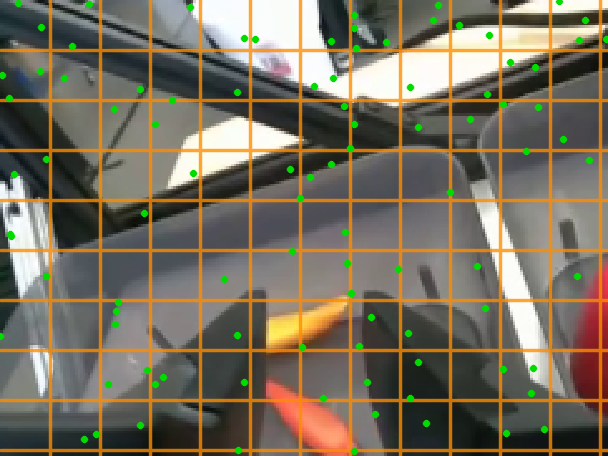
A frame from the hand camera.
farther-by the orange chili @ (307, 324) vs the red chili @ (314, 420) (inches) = 1.2
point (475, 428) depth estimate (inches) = 2.4
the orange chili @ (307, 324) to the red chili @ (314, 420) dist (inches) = 1.8
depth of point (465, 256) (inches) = 9.6
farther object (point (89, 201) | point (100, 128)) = point (100, 128)
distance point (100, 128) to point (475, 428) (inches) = 130.8
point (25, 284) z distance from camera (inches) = 11.1
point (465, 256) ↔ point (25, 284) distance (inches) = 9.5
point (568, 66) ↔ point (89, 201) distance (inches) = 11.6
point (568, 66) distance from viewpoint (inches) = 11.3
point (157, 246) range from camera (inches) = 10.3
